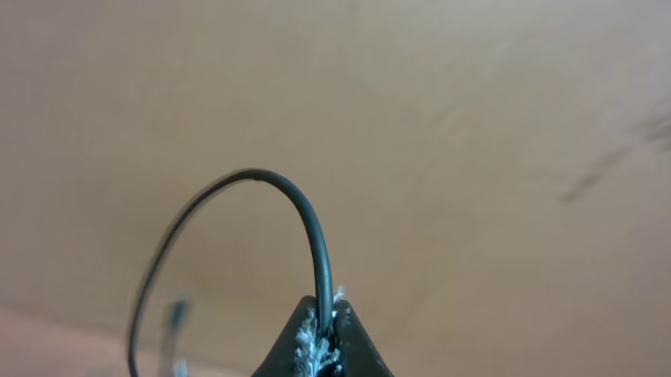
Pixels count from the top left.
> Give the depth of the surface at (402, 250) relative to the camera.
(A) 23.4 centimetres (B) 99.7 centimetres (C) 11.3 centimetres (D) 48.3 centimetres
D
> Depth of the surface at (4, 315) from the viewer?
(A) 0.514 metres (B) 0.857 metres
A
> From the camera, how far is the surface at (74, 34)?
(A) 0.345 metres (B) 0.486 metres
A
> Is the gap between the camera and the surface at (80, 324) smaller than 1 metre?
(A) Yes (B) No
A
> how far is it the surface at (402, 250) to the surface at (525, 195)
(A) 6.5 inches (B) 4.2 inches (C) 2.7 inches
A
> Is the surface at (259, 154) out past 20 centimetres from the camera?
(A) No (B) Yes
B
